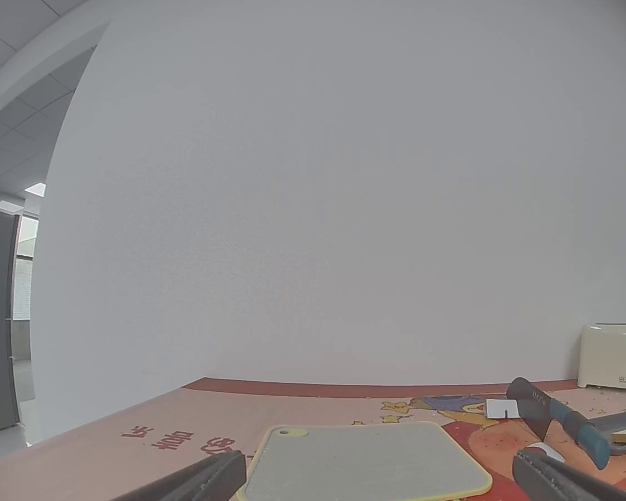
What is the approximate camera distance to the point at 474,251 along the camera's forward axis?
25.31 inches

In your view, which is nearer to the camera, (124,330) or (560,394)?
(560,394)

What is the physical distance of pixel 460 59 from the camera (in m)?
0.70

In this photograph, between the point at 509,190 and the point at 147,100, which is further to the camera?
the point at 147,100

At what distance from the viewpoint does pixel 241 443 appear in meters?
0.33

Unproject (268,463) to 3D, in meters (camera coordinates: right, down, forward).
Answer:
(-0.058, 0.230, 0.267)

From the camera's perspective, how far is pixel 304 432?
0.36m

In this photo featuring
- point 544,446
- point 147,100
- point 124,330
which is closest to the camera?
point 544,446

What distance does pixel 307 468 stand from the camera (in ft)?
0.84

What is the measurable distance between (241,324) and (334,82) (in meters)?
0.68

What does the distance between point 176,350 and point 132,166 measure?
0.56 m

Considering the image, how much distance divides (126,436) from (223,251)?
1.611 feet

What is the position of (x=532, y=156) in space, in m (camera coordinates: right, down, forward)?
(0.571, -0.286, 0.644)

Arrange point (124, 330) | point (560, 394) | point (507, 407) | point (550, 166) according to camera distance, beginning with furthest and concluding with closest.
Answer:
1. point (124, 330)
2. point (550, 166)
3. point (560, 394)
4. point (507, 407)

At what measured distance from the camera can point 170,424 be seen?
378 millimetres

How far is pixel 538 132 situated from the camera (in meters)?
0.65

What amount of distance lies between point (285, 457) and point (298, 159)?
65.6 cm

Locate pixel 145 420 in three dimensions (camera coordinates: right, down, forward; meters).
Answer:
(-0.280, 0.251, 0.386)

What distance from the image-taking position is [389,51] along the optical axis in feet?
2.44

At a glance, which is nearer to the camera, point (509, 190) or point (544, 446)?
point (544, 446)

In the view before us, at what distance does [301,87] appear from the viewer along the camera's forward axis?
771 mm

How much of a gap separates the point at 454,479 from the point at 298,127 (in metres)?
0.80

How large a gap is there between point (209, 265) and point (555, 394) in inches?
34.56
